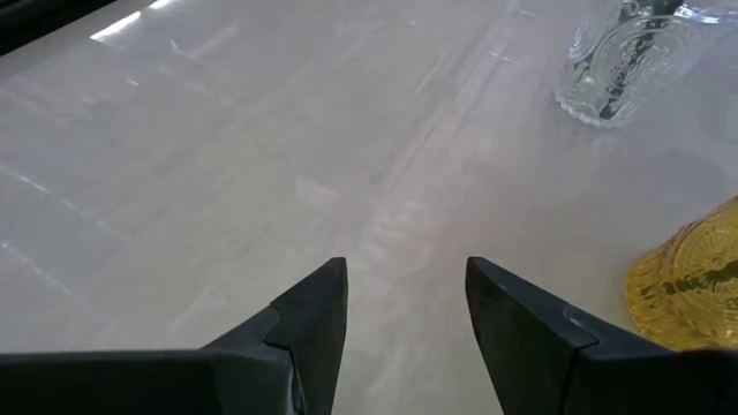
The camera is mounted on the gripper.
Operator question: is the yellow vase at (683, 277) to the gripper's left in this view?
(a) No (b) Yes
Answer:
(a) No
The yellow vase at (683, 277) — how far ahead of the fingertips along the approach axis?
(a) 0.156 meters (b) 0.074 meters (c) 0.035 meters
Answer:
(c) 0.035 meters
